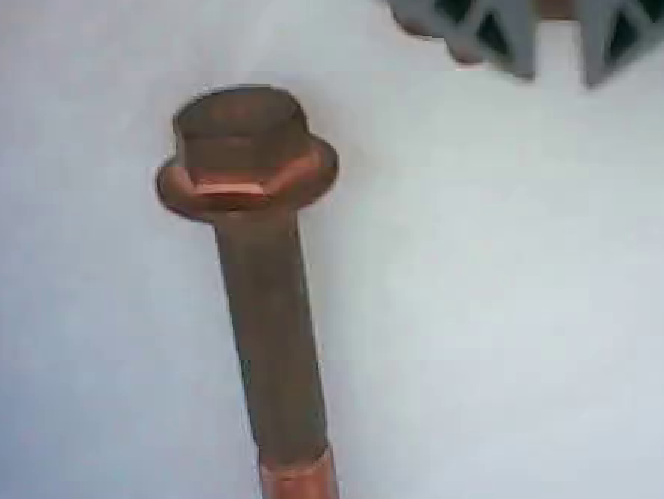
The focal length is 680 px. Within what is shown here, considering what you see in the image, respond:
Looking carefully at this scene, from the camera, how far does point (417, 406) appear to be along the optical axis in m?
0.165

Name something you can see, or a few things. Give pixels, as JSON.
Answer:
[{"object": "flanged bolt", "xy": [250, 232]}]

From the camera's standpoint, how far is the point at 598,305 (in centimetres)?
15.7

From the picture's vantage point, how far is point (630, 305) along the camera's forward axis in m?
0.155

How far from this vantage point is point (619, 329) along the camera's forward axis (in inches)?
6.11

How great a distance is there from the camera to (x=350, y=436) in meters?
0.166

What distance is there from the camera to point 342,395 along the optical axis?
0.168 metres
